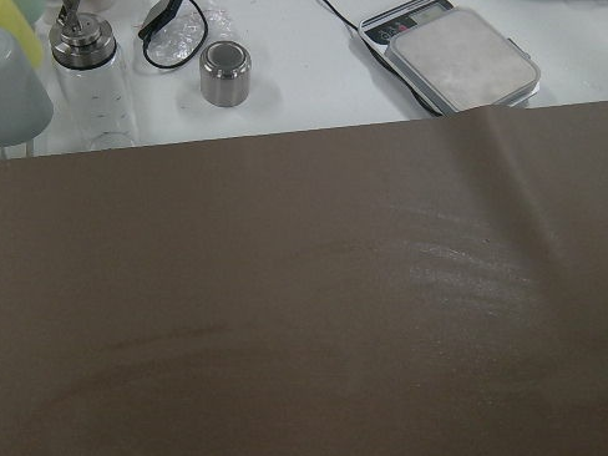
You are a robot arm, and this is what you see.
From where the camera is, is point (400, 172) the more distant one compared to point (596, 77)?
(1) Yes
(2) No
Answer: (2) No
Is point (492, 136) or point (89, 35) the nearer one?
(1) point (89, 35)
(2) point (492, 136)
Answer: (1) point (89, 35)
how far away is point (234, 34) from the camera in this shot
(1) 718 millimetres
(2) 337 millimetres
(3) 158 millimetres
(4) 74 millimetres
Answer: (1) 718 millimetres
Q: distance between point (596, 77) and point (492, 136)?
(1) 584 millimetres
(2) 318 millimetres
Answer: (2) 318 millimetres
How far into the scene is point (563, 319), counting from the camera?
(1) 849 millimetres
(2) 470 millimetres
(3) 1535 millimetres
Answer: (2) 470 millimetres
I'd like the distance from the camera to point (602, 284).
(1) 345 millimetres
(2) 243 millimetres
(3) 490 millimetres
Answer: (3) 490 millimetres
